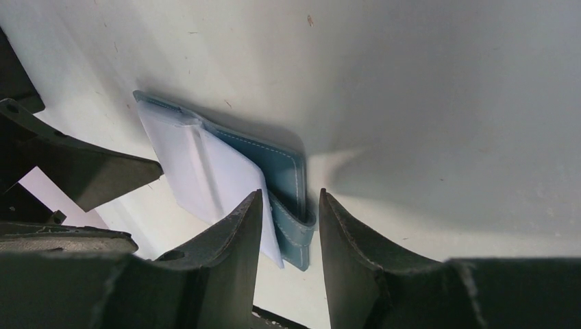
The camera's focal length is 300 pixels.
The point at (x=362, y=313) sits 6 centimeters from the camera.
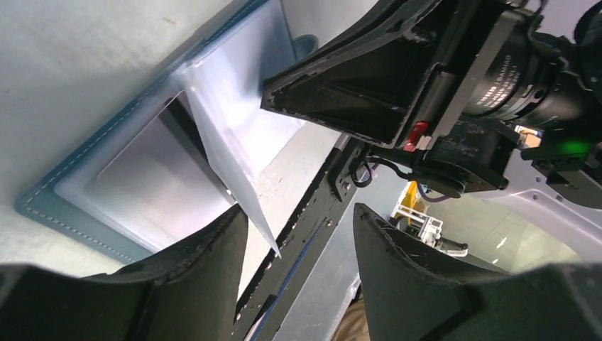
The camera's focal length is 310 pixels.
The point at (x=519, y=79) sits 17 centimeters from the camera.
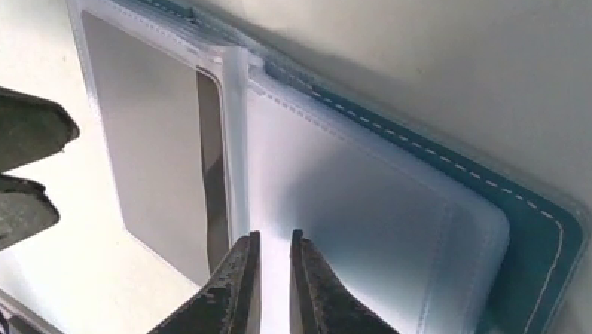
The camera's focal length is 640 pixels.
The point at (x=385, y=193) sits 13 centimeters from the camera.
